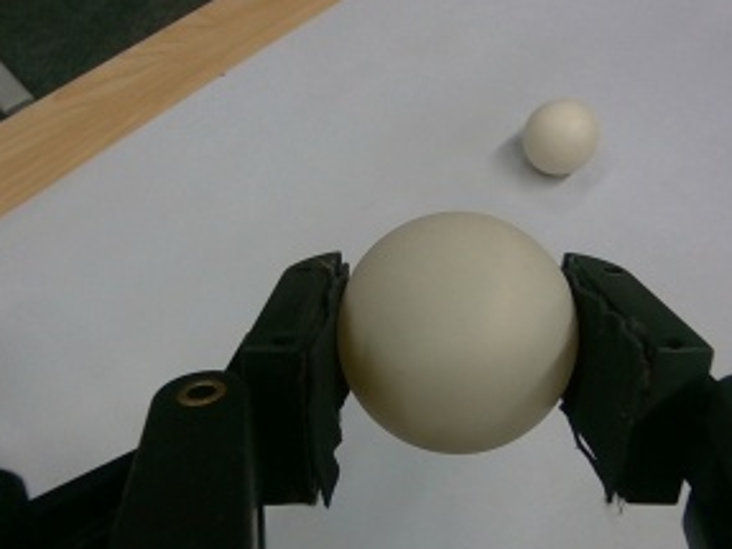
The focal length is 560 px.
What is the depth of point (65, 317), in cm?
27.2
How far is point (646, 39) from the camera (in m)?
0.37
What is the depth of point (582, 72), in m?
0.35
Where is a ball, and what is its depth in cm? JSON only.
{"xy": [559, 139], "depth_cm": 28.6}
